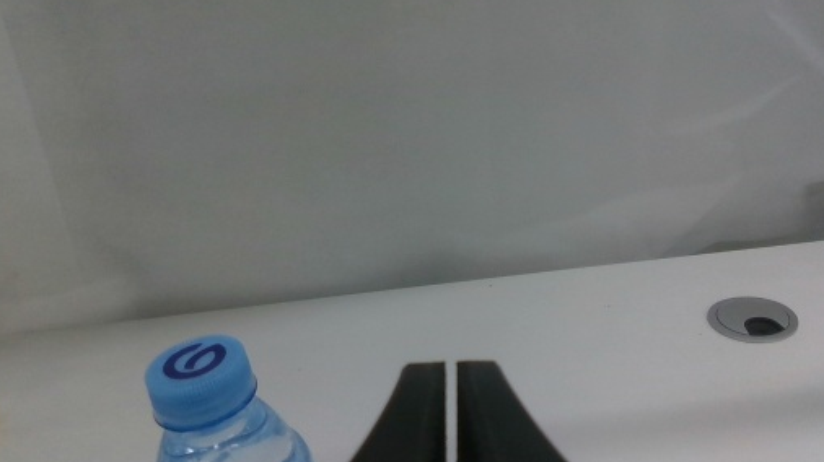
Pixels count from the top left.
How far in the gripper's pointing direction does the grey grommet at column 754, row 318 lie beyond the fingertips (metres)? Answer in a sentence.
The along-axis distance from the fingertips to the grey grommet at column 754, row 318 works out to 0.341 m.
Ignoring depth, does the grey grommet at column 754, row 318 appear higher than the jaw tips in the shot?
Yes.
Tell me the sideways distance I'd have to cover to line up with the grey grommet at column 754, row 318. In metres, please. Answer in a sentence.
The TCP must translate sideways to align with the grey grommet at column 754, row 318, by 0.209 m right.
